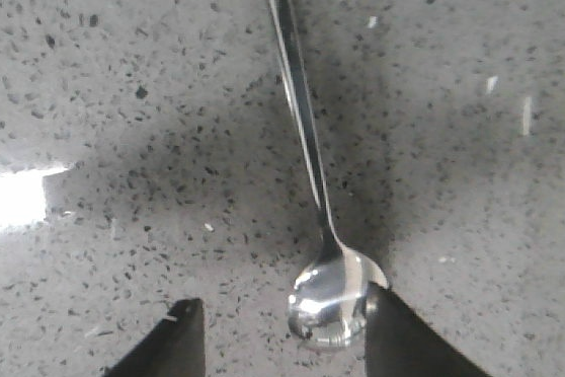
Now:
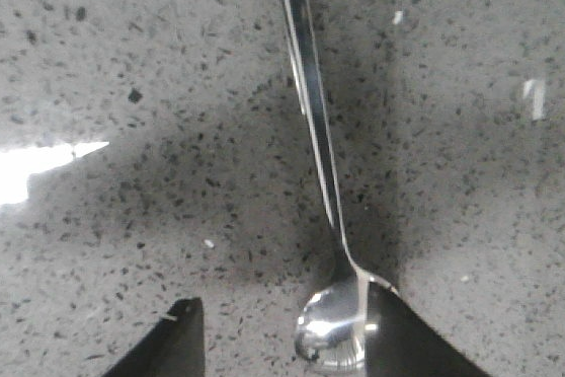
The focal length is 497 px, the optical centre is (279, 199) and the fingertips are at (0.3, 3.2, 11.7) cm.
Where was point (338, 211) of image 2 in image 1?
[324, 197]
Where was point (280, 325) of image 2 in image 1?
[275, 304]
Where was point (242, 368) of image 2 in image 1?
[240, 345]
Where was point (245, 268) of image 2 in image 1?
[242, 249]
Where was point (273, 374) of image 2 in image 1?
[269, 351]
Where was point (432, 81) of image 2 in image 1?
[405, 78]
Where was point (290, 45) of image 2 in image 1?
[277, 46]
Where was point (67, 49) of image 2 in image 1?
[81, 51]
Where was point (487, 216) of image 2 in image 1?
[460, 201]
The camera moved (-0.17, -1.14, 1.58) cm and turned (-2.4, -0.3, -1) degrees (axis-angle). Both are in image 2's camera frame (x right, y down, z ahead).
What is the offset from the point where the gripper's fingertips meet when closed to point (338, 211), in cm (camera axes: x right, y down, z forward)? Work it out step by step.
Same point in image 1: (324, 197)
Lens distortion: small
Corrected for the turn = (324, 197) rotated by (2.4, 0.3, 1) degrees = (327, 177)
Parallax in y = 177 - 211 = -34 px
Pixels from centre = 177 - 199 = -22 px
Depth = (focal length · move down - pixels from centre · move ahead) / parallax = (497 · (-1.14) - (-22) · 1.58) / (-34) = (-566.58 - (-34.76)) / (-34) = -531.82 / (-34) = 15.6 cm
Right of the camera = (x - centre x) · depth / focal length = (338 - 279) · 15.6 / 497 = 1.9 cm
Down from the camera = (y - centre y) · depth / focal length = (211 - 199) · 15.6 / 497 = 0.4 cm
Offset = (right, down, depth) - fingertips = (1.9, 0.4, 15.6) - (0.3, 3.2, 11.7) = (1.6, -2.8, 3.9) cm
Between the fingers? no
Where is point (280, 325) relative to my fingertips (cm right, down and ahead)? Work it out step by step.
Same point in image 1: (275, 304)
Lens distortion: small
Corrected for the turn = (275, 304) rotated by (2.4, 0.3, 1) degrees = (276, 282)
Parallax in y = 282 - 325 = -43 px
Pixels from centre = 282 - 199 = 83 px
Depth = (focal length · move down - pixels from centre · move ahead) / parallax = (497 · (-1.14) - 83 · 1.58) / (-43) = (-566.58 - 131.14) / (-43) = -697.72 / (-43) = 16.2 cm
Right of the camera = (x - centre x) · depth / focal length = (280 - 279) · 16.2 / 497 = 0.0 cm
Down from the camera = (y - centre y) · depth / focal length = (325 - 199) · 16.2 / 497 = 4.1 cm
Offset = (right, down, depth) - fingertips = (0.0, 4.1, 16.2) - (0.3, 3.2, 11.7) = (-0.3, 0.9, 4.5) cm
Between the fingers? no
